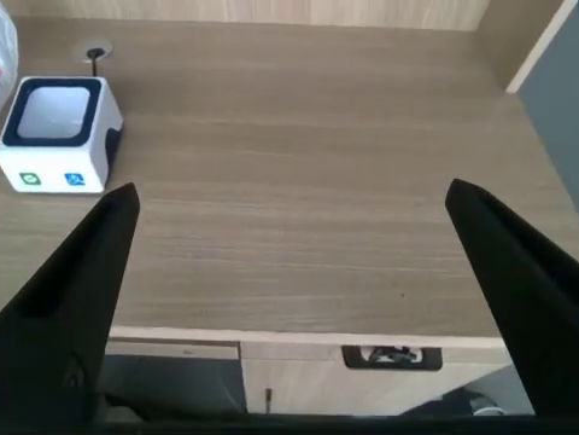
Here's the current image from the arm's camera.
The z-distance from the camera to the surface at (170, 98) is 51.0 cm.
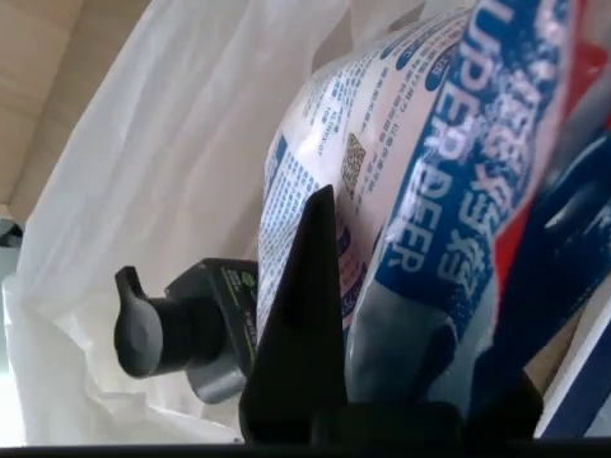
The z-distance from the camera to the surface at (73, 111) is 47.8 cm.
